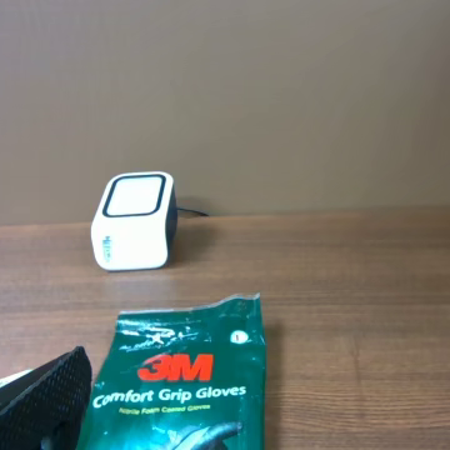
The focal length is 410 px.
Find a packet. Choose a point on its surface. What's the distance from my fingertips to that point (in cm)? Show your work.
Where the fingertips would meet: pixel (285, 372), depth: about 9.5 cm
Packet: pixel (178, 398), depth: about 29.4 cm
Forward = object depth - fingertip depth = 29.4 - 9.5 = 19.9 cm
Right of the fingertips: about -7.9 cm
Down from the fingertips: about 9.3 cm
Distance = sqrt(forward^2 + right^2 + down^2) = sqrt(19.9^2 + (-7.9)^2 + 9.3^2) = 23.3 cm
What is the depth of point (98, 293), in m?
0.46
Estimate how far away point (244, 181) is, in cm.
61.6
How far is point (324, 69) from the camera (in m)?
0.55
